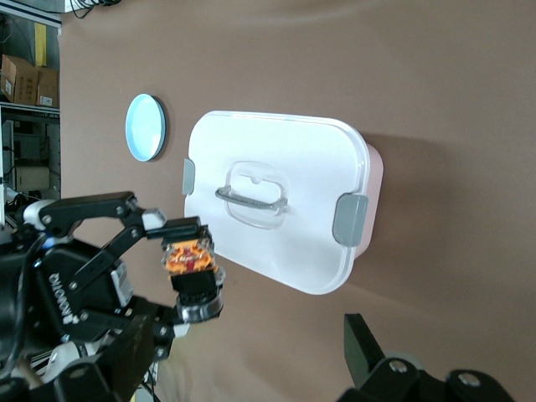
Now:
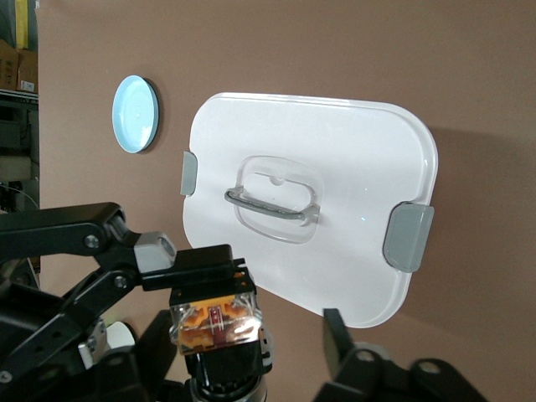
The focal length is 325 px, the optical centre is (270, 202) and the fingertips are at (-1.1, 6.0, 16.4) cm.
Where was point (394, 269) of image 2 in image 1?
[340, 245]
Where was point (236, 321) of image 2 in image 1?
[199, 256]
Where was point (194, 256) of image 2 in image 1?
[178, 220]
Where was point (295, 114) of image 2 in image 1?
[267, 127]
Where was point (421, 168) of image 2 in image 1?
[356, 168]
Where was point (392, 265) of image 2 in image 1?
[339, 242]
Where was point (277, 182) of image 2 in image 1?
[256, 181]
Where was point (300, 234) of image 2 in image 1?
[274, 222]
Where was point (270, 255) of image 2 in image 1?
[251, 240]
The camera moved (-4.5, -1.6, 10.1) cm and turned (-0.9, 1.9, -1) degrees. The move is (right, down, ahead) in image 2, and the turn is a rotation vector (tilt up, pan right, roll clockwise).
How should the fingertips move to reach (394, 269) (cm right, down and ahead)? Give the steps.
Same point in image 1: (340, 245)
Lens distortion: small
Without the rotation = (340, 245) rotated by (0.9, -1.9, 1) degrees = (328, 241)
Disparity in x = 328 - 394 = -66 px
Pixels from centre = 328 - 270 = 58 px
Depth = (focal length * move right - pixels from centre * move ahead) / disparity = (325 * (-4.5) - 58 * 10.1) / (-66) = (-1462.5 - 585.8) / (-66) = -2048.3 / (-66) = 31.0 cm
Right of the camera = (x - centre x) * depth / focal length = (394 - 270) * 31.0 / 325 = 11.8 cm
Down from the camera = (y - centre y) * depth / focal length = (269 - 202) * 31.0 / 325 = 6.4 cm
From the fingertips = (right, down, depth) - fingertips = (11.8, 6.4, 31.0) - (-1.1, 6.0, 16.4) = (12.9, 0.4, 14.6) cm
Between the fingers? no
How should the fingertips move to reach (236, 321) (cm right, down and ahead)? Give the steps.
Same point in image 1: (199, 256)
Lens distortion: small
Without the rotation = (199, 256) rotated by (0.9, -1.9, 1) degrees = (187, 250)
Disparity in y = 250 - 321 = -71 px
Pixels from centre = 250 - 202 = 48 px
Depth = (focal length * move down - pixels from centre * move ahead) / disparity = (325 * (-1.6) - 48 * 10.1) / (-71) = (-520 - 484.8) / (-71) = -1004.8 / (-71) = 14.2 cm
Right of the camera = (x - centre x) * depth / focal length = (236 - 270) * 14.2 / 325 = -1.5 cm
Down from the camera = (y - centre y) * depth / focal length = (321 - 202) * 14.2 / 325 = 5.2 cm
From the fingertips = (right, down, depth) - fingertips = (-1.5, 5.2, 14.2) - (-1.1, 6.0, 16.4) = (-0.4, -0.8, -2.2) cm
Between the fingers? maybe
